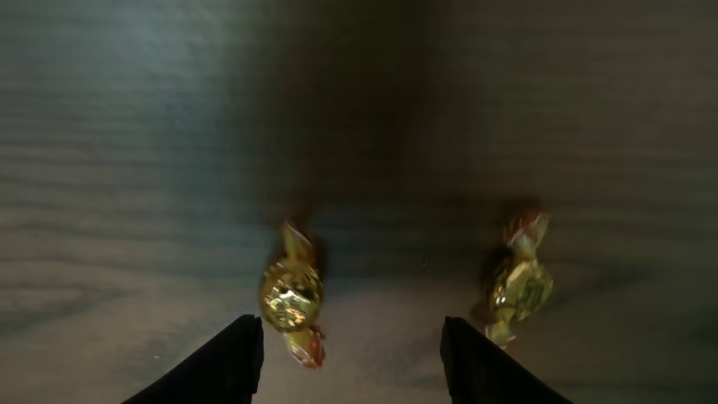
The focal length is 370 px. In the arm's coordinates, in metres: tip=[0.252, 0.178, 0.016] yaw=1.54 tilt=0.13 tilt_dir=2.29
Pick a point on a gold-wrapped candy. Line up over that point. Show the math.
Gold-wrapped candy: at (290, 290)
Where the gripper would land: (351, 260)
Gap right in the picture ≈ -0.019 m
Gap up in the picture ≈ -0.002 m
Picture right, in the arm's axes = (cos(yaw), sin(yaw)) = (cos(1.54), sin(1.54)) = (0.031, 1.000)
Picture up, in the arm's axes = (-sin(yaw), cos(yaw)) = (-1.000, 0.031)
Move = gap right × picture right + gap up × picture up = -0.019 × (0.031, 1.000) + (-0.002) × (-1.000, 0.031) = (0.001, -0.019) m
Target = tip + move = (0.252, 0.178) + (0.001, -0.019) = (0.253, 0.159) m
Length of the move = √(0.001² + (-0.019)²) = 0.019 m
Lined up already (within 0.02 m)? 0.019 < 0.02, so yes
